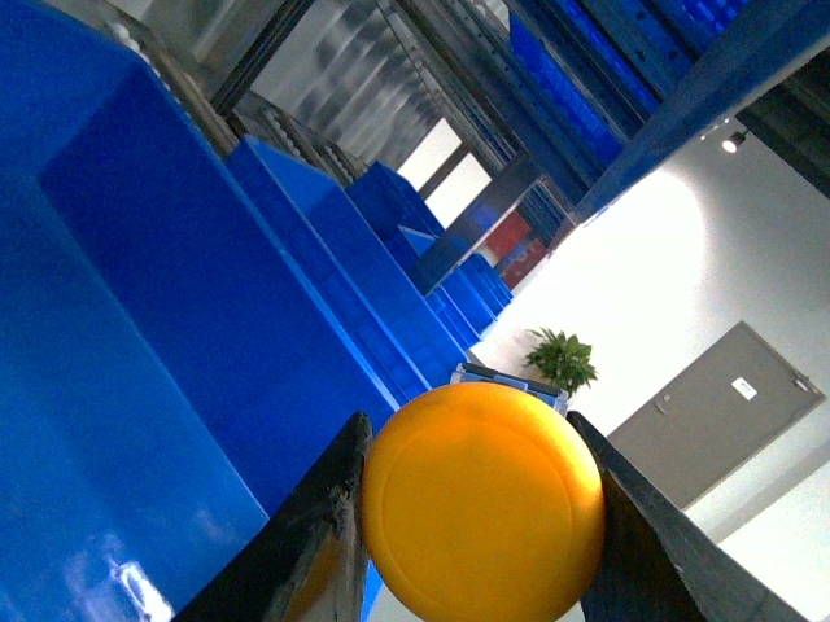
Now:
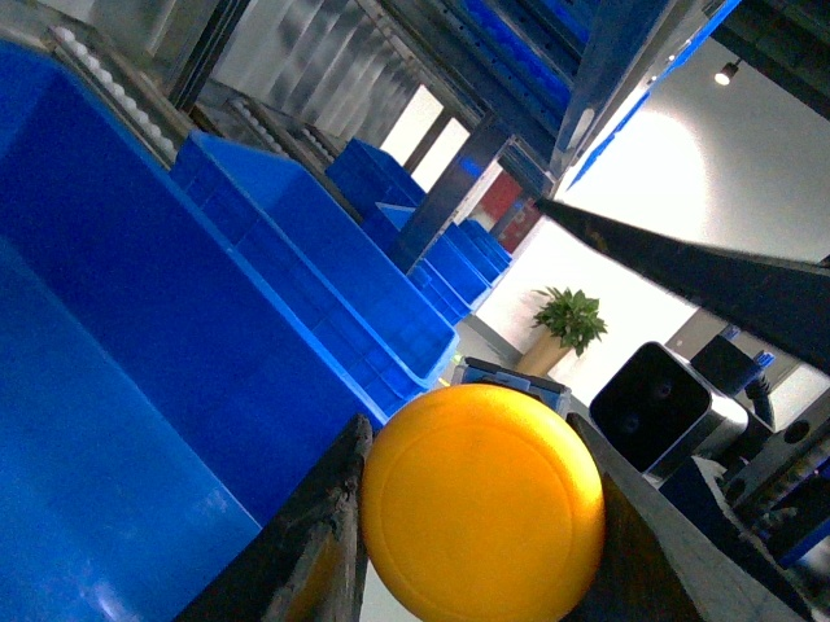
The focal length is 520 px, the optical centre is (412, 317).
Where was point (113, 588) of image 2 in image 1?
[142, 569]
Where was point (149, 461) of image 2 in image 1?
[178, 452]
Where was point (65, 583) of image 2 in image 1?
[97, 562]
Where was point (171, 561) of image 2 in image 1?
[195, 554]
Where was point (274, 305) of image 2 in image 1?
[320, 310]
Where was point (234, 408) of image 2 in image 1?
[266, 408]
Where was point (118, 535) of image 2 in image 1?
[147, 521]
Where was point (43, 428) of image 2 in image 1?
[82, 406]
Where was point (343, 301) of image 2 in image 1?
[373, 315]
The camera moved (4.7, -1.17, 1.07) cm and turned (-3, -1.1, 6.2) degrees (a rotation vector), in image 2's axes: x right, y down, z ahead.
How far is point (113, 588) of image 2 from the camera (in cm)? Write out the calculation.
In image 1: (142, 569)
Lens distortion: small
With the camera's turn undone = (142, 569) rotated by (3, 1.1, -6.2) degrees = (187, 560)
Parallax in x = 187 - 113 = 74 px
Pixels from centre = 187 - 412 = -225 px
Depth = (focal length × move right - pixels from centre × move ahead) / parallax = (520 × 4.7 - (-225) × 1.07) / 74 = (2444 - (-240.75)) / 74 = 2684.75 / 74 = 36.3 cm
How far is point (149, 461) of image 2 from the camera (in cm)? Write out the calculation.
In image 1: (178, 452)
Lens distortion: small
With the camera's turn undone = (178, 452) rotated by (3, 1.1, -6.2) degrees = (207, 446)
Parallax in x = 207 - 149 = 58 px
Pixels from centre = 207 - 412 = -205 px
Depth = (focal length × move right - pixels from centre × move ahead) / parallax = (520 × 4.7 - (-205) × 1.07) / 58 = (2444 - (-219.35)) / 58 = 2663.35 / 58 = 45.9 cm
